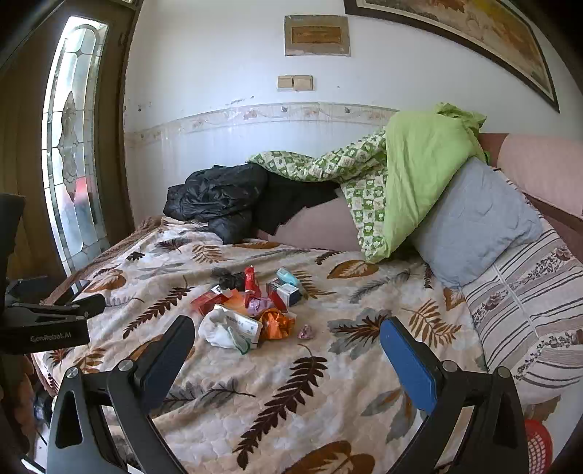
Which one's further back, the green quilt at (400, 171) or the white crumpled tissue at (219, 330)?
green quilt

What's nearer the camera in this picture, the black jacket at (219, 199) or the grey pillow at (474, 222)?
grey pillow

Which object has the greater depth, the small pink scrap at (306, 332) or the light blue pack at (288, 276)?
light blue pack

